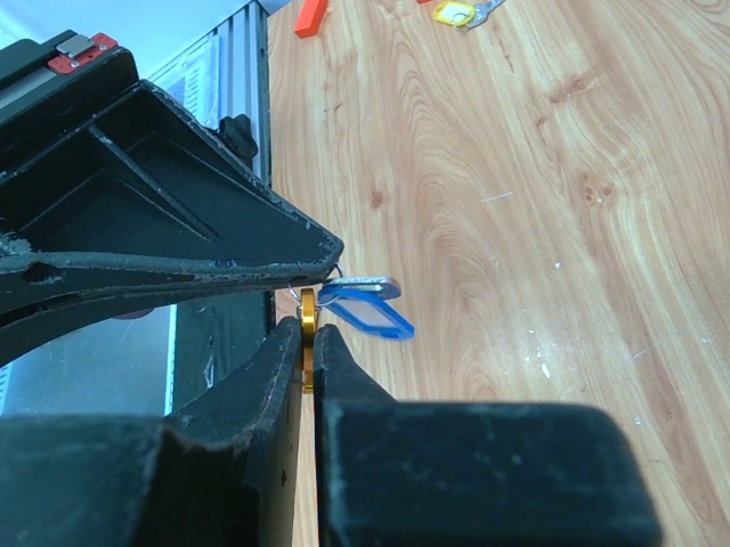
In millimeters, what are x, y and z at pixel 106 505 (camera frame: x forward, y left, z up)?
(29, 16, -15)

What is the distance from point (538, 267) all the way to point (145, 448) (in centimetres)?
33.3

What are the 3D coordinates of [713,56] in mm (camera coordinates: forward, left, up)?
(330, -224, 140)

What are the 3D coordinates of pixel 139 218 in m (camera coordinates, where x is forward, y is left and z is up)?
(0.138, 0.066, 0.016)

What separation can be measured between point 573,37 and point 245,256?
36.3cm

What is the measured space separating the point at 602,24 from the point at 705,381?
26.6 centimetres

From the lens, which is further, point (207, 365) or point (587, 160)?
point (207, 365)

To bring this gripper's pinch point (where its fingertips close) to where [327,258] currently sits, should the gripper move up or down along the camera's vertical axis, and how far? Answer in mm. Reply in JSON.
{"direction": "up", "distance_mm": 22}

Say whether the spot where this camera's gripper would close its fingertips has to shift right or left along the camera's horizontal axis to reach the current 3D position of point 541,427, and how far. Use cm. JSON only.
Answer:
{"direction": "right", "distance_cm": 2.9}

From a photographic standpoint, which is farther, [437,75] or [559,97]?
[437,75]

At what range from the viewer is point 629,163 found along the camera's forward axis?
332mm

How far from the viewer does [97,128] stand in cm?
13.4

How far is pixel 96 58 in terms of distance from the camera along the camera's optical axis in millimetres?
130

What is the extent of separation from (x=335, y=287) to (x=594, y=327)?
0.707 feet

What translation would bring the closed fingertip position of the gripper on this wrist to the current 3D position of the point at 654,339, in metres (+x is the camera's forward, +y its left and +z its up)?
(0.142, -0.181, -0.020)

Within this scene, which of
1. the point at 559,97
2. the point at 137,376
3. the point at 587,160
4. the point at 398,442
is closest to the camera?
the point at 398,442

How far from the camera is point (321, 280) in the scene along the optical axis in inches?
5.79

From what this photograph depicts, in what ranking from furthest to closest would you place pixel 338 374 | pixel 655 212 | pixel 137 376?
pixel 137 376 > pixel 655 212 > pixel 338 374

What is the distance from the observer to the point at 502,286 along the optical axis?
1.134 feet

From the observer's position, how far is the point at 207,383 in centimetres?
44.9

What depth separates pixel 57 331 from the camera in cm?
13.7

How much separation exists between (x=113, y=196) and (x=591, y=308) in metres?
0.28

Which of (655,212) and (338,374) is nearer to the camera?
(338,374)

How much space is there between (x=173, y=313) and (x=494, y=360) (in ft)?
1.12

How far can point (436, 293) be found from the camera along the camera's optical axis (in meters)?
0.37

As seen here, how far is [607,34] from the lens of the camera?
37.3cm

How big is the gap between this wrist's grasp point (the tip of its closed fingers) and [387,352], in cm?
23.0
